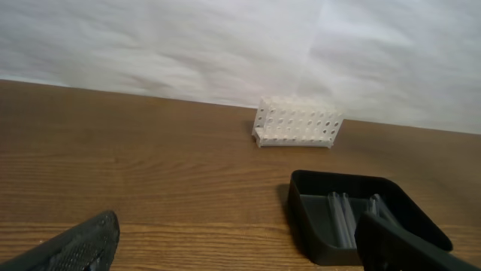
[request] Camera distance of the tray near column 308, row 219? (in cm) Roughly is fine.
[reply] 30
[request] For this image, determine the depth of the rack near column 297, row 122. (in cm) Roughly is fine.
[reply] 49
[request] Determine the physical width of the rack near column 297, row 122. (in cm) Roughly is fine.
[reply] 10
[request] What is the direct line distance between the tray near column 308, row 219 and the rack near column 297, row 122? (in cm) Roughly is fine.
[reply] 24
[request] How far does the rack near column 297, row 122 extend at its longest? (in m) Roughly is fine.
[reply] 0.18
